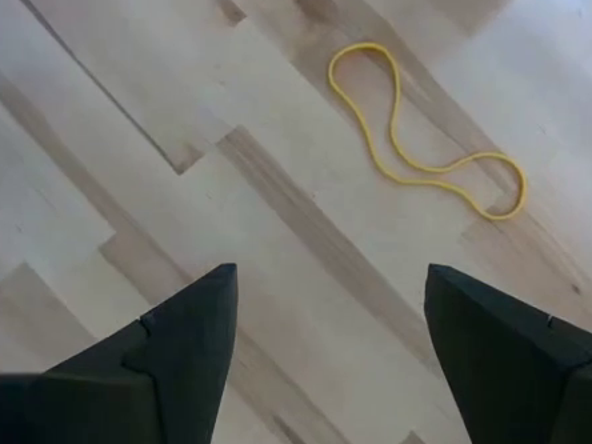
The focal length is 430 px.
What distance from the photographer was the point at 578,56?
0.253 m

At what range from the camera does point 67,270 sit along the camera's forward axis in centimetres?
22.4

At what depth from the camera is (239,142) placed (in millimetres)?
235

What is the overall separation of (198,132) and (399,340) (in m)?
0.156

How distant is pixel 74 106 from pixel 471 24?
0.750 ft

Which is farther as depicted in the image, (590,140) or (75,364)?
(590,140)

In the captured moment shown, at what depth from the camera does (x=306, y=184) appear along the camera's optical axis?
236 millimetres

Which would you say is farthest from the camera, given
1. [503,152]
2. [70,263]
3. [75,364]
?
[503,152]

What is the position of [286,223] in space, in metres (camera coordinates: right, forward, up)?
(-0.005, 0.233, -0.001)

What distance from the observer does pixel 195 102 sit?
23.5 centimetres

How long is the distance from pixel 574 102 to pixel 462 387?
232mm

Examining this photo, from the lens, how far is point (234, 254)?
230 mm

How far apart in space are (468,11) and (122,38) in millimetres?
199

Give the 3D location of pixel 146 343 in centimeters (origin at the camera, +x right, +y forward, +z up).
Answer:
(-2.3, 6.6, -1.8)

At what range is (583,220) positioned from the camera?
24.5 centimetres

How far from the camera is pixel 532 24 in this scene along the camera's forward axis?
25.2 cm

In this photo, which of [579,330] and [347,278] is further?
[347,278]

